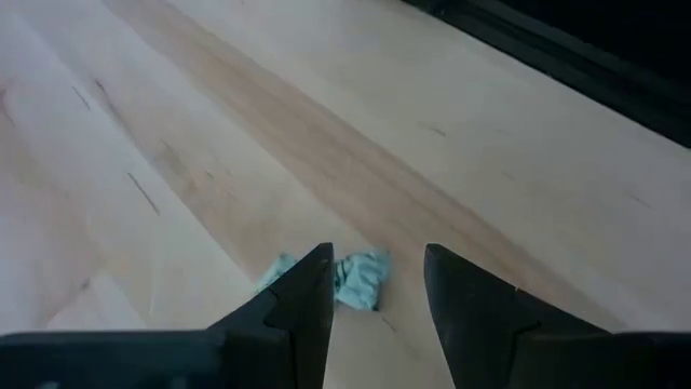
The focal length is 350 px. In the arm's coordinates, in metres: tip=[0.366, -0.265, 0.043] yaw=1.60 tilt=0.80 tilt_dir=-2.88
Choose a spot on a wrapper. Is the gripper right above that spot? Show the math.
Wrapper: pixel (348, 280)
Where the gripper would land: (388, 271)
Gap right in the picture: about -0.014 m
Gap up in the picture: about -0.003 m
Picture right, in the arm's axes = (cos(yaw), sin(yaw)) = (cos(1.60), sin(1.60)) = (-0.029, 1.000)
Picture up, in the arm's axes = (-sin(yaw), cos(yaw)) = (-1.000, -0.029)
Move = gap right * picture right + gap up * picture up = -0.014 * (-0.029, 1.000) + (-0.003) * (-1.000, -0.029) = (0.003, -0.014) m
New position = tip + move = (0.366, -0.265) + (0.003, -0.014) = (0.369, -0.279) m
Length of the move = sqrt(0.003^2 + (-0.014)^2) = 0.014 m
Lined up (within 0.02 m)? 0.014 < 0.02, so yes
